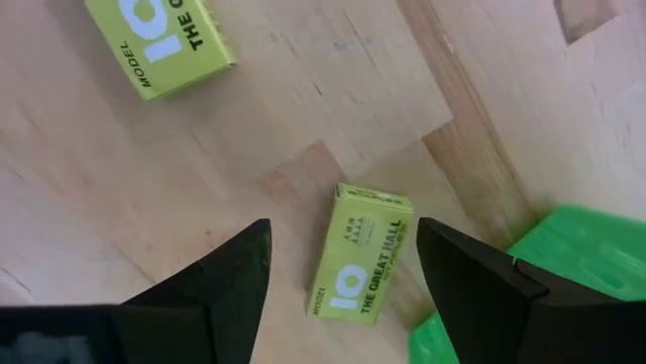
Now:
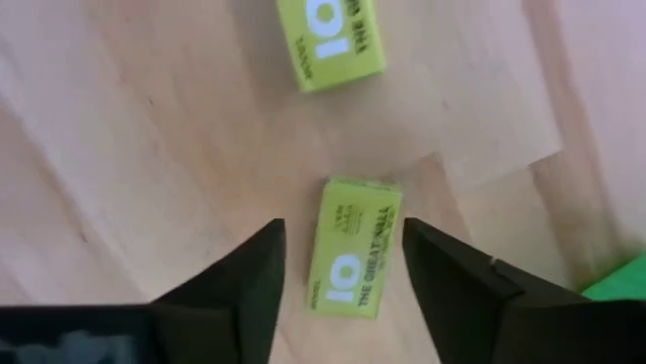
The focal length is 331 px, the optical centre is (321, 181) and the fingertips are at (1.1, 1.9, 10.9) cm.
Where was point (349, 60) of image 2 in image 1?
[187, 59]
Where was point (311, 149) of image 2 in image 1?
[184, 156]
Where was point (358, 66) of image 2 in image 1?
[200, 64]
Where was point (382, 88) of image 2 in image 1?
[244, 80]
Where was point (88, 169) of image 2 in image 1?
out of view
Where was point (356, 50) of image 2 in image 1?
[192, 46]
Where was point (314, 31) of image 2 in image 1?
[137, 32]
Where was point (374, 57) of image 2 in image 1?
[216, 51]
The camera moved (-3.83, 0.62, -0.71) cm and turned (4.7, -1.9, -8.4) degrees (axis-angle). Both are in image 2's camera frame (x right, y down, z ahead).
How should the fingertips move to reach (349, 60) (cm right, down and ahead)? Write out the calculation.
Match in image 1: (187, 59)
Lens distortion: small
With the camera's turn undone = (187, 59) rotated by (-4.7, 1.9, 8.4) degrees = (220, 74)
Parallax in x = 220 − 349 = -129 px
Pixels from centre = 220 − 321 = -101 px
Depth = (focal length × move right − pixels from centre × move ahead) ÷ parallax = (331 × (-3.83) − (-101) × (-0.71)) ÷ (-129) = (-1267.73 − 71.71) ÷ (-129) = -1339.44 ÷ (-129) = 10.4 cm
Right of the camera = (x − centre x) × depth ÷ focal length = (349 − 321) × 10.4 ÷ 331 = 0.9 cm
Down from the camera = (y − centre y) × depth ÷ focal length = (60 − 181) × 10.4 ÷ 331 = -3.8 cm
From the fingertips = (right, down, depth) − fingertips = (0.9, -3.8, 10.4) − (1.1, 1.9, 10.9) = (-0.2, -5.7, -0.5) cm
Would the fingertips close on that exact spot? no
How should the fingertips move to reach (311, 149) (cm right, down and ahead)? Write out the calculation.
Match in image 1: (184, 156)
Lens distortion: small
With the camera's turn undone = (184, 156) rotated by (-4.7, 1.9, 8.4) degrees = (200, 165)
Parallax in x = 200 − 311 = -111 px
Pixels from centre = 200 − 321 = -121 px
Depth = (focal length × move right − pixels from centre × move ahead) ÷ parallax = (331 × (-3.83) − (-121) × (-0.71)) ÷ (-111) = (-1267.73 − 85.91) ÷ (-111) = -1353.64 ÷ (-111) = 12.2 cm
Right of the camera = (x − centre x) × depth ÷ focal length = (311 − 321) × 12.2 ÷ 331 = -0.4 cm
Down from the camera = (y − centre y) × depth ÷ focal length = (149 − 181) × 12.2 ÷ 331 = -1.2 cm
From the fingertips = (right, down, depth) − fingertips = (-0.4, -1.2, 12.2) − (1.1, 1.9, 10.9) = (-1.5, -3.1, 1.3) cm
Would the fingertips close on that exact spot? no
